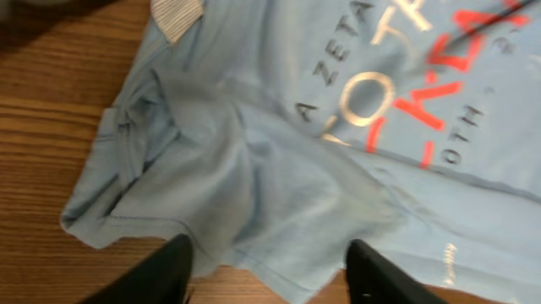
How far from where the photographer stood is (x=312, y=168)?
195 millimetres

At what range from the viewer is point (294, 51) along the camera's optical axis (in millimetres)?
178

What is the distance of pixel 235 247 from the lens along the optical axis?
195mm

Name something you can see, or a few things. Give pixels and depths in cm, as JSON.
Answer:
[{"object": "whitish neck tag", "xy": [177, 15], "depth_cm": 16.0}]

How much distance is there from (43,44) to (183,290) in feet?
0.523

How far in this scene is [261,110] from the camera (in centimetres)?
18.1

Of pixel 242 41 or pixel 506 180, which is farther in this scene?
pixel 506 180

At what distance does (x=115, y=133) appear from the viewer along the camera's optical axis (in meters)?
0.168

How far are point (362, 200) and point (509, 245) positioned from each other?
154mm

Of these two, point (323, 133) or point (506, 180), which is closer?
point (323, 133)

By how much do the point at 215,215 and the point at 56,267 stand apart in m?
0.108

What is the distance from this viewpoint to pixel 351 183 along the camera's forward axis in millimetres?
203

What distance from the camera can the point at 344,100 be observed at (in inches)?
7.49

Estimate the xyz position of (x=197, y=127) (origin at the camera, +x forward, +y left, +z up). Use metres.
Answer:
(0.176, 0.048, 0.016)

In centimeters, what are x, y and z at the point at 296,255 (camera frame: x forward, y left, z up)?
(20.4, -1.8, -7.7)

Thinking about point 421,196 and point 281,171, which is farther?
point 421,196

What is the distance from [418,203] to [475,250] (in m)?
0.077

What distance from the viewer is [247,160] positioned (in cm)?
18.6
